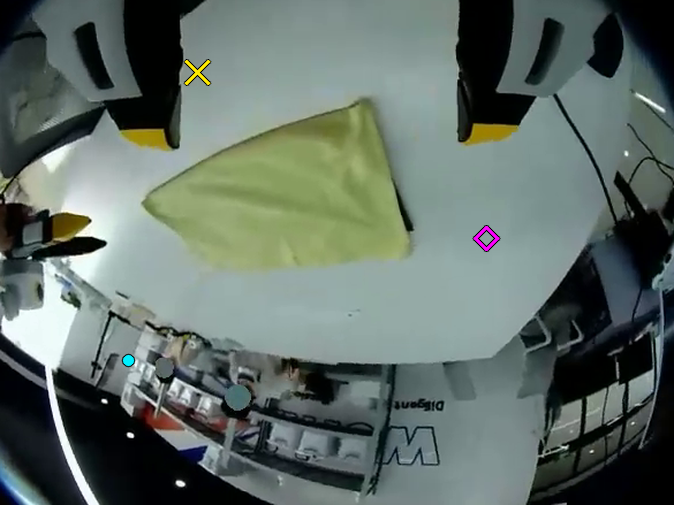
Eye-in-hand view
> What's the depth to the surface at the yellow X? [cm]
It's about 15.0 centimeters away.
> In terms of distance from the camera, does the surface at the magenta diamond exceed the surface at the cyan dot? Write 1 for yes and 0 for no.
0
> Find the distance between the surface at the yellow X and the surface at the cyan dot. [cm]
That's roughly 530.9 centimeters.
